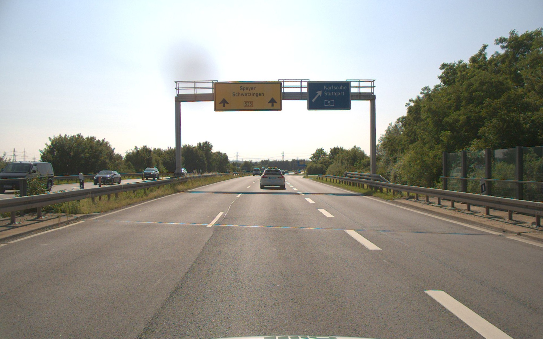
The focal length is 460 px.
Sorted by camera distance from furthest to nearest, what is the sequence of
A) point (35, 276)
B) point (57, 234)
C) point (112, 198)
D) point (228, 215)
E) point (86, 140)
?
point (86, 140) → point (112, 198) → point (228, 215) → point (57, 234) → point (35, 276)

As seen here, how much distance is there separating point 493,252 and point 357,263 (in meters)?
3.00

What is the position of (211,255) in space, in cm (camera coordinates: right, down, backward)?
(-114, 148, -801)

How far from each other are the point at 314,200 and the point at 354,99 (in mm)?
16130

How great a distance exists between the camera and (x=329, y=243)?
952 centimetres

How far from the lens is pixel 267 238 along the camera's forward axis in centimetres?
1003

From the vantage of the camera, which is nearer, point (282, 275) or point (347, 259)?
point (282, 275)

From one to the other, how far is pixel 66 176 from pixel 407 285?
186ft

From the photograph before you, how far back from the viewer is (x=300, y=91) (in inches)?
1417

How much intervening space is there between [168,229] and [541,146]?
2177 cm

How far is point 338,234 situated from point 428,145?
27683 millimetres

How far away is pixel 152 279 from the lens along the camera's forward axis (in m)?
6.24

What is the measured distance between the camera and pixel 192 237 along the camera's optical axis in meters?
9.98

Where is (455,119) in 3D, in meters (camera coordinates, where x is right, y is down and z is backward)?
(13.67, -3.44, -34.72)

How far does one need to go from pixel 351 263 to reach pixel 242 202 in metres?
13.0

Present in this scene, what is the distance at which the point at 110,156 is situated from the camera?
6923cm

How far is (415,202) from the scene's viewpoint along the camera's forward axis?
19.7 meters

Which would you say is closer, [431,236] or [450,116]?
[431,236]

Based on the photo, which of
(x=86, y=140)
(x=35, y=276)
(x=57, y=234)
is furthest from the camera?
(x=86, y=140)

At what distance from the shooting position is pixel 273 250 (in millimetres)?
8547

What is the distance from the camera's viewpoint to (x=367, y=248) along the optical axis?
8.85m

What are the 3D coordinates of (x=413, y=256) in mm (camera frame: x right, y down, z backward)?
(2384, 1484, -7929)
